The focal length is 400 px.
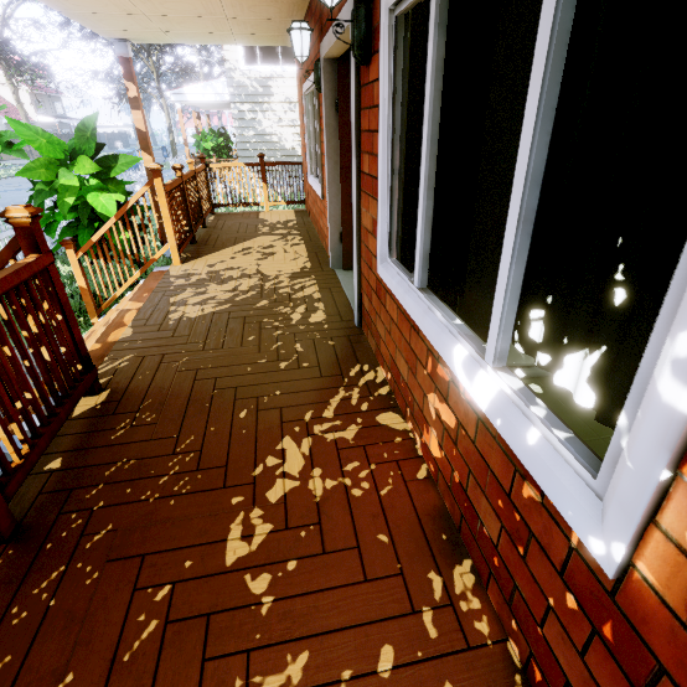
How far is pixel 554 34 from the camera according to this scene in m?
0.85

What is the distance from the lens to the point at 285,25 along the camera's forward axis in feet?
18.4

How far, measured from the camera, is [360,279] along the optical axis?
3215 millimetres

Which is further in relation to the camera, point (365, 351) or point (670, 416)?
point (365, 351)

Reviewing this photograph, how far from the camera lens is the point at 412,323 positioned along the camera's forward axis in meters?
2.01

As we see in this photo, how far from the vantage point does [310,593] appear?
1485 mm

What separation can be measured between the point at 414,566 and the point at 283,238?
5.43 m

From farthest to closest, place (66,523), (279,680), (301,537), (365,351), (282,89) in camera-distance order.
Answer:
(282,89), (365,351), (66,523), (301,537), (279,680)

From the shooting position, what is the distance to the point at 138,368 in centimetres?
292

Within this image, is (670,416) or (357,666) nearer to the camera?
(670,416)

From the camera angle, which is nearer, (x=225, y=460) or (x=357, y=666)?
(x=357, y=666)

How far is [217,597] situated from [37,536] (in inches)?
34.7

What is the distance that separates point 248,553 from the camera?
5.36 ft

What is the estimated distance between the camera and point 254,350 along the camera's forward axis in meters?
3.12

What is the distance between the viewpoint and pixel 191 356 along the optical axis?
3.06m

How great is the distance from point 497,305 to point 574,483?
1.72 feet

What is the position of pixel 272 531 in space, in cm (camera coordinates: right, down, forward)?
(-30, 80, 172)

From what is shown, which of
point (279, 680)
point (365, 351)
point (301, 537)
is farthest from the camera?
point (365, 351)

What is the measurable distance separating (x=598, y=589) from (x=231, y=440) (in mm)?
1800

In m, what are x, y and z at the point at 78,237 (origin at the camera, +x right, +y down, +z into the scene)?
(-3.41, -1.37, 5.26)

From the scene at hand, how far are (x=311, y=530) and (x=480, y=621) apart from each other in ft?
2.37

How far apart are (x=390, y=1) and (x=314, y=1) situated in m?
3.24

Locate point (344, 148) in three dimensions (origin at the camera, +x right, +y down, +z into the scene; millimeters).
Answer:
(13, -2050, 4147)
